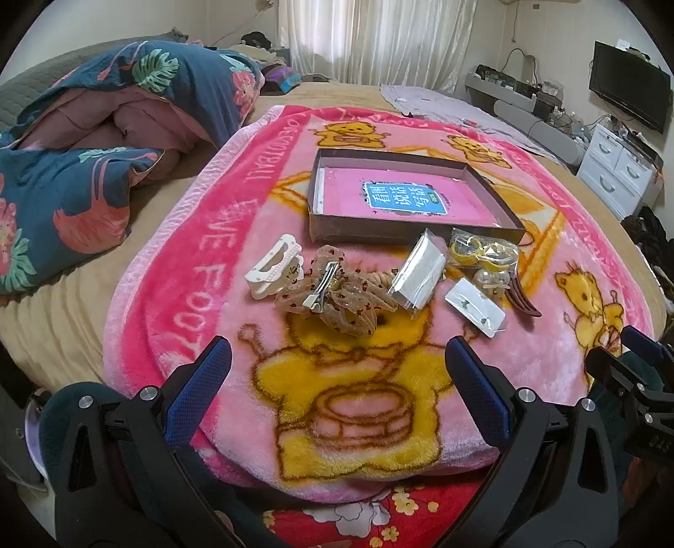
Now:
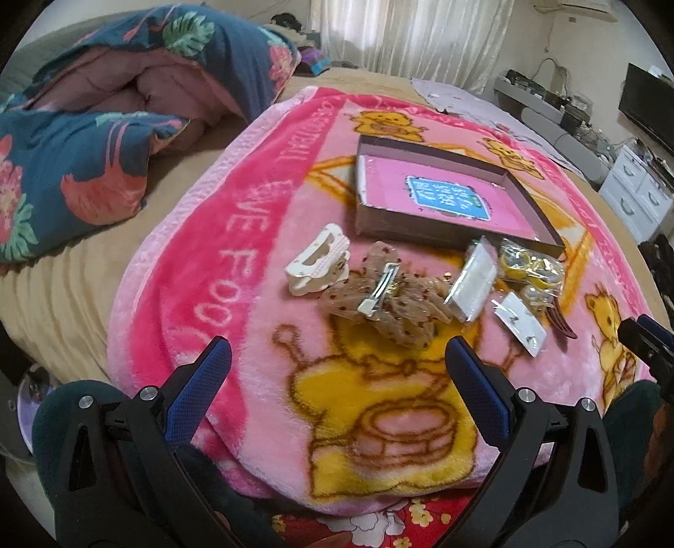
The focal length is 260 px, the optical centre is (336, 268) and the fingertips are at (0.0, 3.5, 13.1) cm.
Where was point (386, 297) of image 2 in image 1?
[326, 291]
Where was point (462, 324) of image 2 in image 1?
[409, 311]
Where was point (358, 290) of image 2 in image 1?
[305, 288]
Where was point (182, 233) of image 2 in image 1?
[162, 255]
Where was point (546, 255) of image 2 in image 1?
[499, 239]
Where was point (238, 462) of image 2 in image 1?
[216, 448]
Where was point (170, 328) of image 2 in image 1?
[154, 334]
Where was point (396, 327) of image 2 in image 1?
[339, 317]
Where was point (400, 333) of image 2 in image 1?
[344, 322]
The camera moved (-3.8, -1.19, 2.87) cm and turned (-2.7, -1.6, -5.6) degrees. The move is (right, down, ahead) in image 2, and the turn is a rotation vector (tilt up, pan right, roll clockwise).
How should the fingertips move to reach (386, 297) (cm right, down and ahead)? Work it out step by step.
Same point in image 1: (326, 291)
Lens distortion: small
With the camera's turn undone = (326, 291) rotated by (2.7, 1.6, 5.6) degrees = (332, 278)
Parallax in x = 332 − 386 = -54 px
Pixels from centre = 332 − 336 = -4 px
Depth = (focal length × move right − pixels from centre × move ahead) / parallax = (260 × (-3.8) − (-4) × 2.87) / (-54) = (-988 − (-11.48)) / (-54) = -976.52 / (-54) = 18.1 cm
Right of the camera = (x − centre x) × depth / focal length = (386 − 336) × 18.1 / 260 = 3.5 cm
Down from the camera = (y − centre y) × depth / focal length = (297 − 268) × 18.1 / 260 = 2.0 cm
Offset = (right, down, depth) − fingertips = (3.5, 2.0, 18.1) − (0.0, 3.5, 13.1) = (3.5, -1.5, 5.0) cm
Would closing now pinch that exact spot? no
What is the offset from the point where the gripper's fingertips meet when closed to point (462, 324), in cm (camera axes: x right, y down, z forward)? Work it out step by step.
Same point in image 1: (409, 311)
Lens distortion: too large to triangulate
Estimated depth ≈ 20.2 cm
Right of the camera ≈ 10.9 cm
Down from the camera ≈ 4.8 cm
Offset = (right, down, depth) − fingertips = (10.9, 4.8, 20.2) − (0.0, 3.5, 13.1) = (10.9, 1.3, 7.1) cm
Would closing now pinch that exact spot? no
